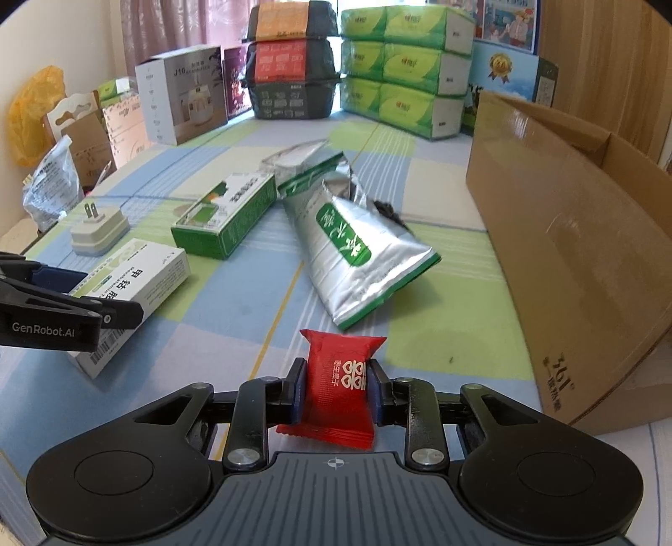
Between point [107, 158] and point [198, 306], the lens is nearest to point [198, 306].
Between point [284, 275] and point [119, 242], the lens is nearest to point [284, 275].
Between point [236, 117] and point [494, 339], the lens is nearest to point [494, 339].
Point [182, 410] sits 78 mm from the camera.
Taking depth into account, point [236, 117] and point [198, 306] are 559 mm apart.
